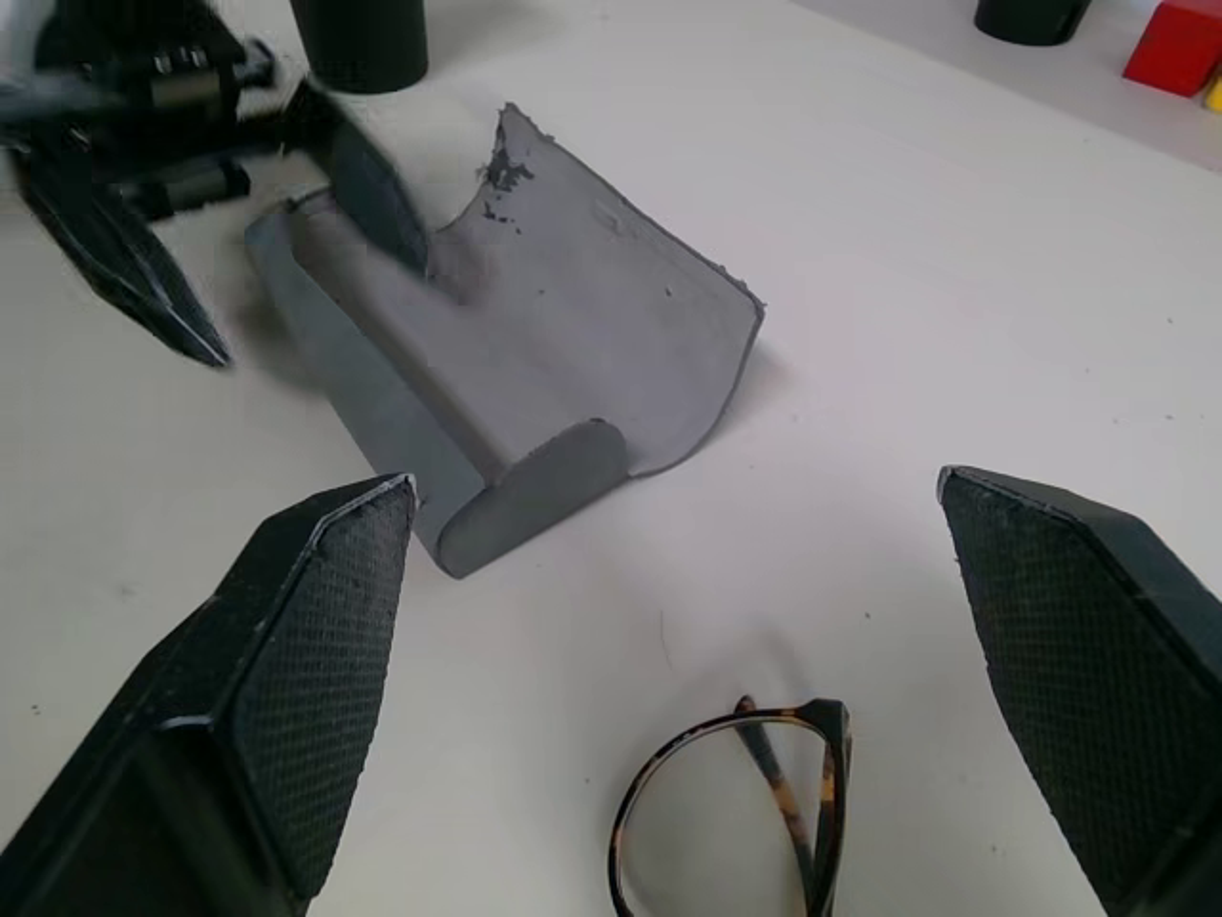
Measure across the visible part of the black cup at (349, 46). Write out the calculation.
Actual size ≈ 5.8 cm
Edge pixels: (304, 46), (426, 46)
Size in pixels = 426 - 304 = 122 px
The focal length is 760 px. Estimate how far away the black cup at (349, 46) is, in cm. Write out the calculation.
Distance = focal length * actual size / size in pixels = 760 * 5.8 / 122 = 36.1 cm
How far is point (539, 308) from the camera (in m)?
0.260
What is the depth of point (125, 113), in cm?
19.9
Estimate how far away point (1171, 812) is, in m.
0.060
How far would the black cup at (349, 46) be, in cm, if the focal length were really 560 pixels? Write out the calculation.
Distance = focal length * actual size / size in pixels = 560 * 5.8 / 122 = 26.6 cm
